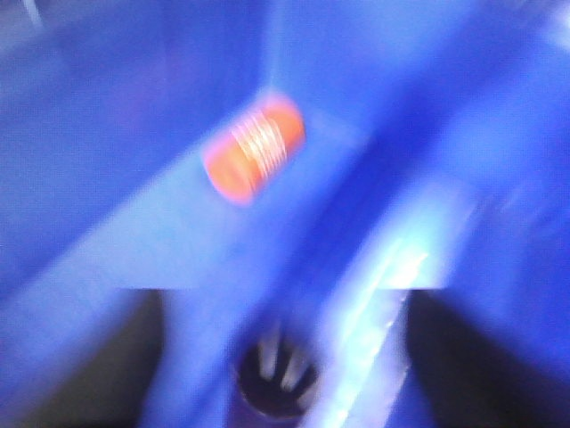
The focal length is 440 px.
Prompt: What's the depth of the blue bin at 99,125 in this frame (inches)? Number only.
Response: 10.7

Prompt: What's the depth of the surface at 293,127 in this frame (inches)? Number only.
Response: 15.6

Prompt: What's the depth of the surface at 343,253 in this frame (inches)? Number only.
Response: 13.4

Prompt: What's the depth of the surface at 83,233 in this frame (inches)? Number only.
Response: 13.6

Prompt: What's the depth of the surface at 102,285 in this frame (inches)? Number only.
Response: 12.5

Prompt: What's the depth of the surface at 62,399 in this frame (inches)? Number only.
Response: 2.9

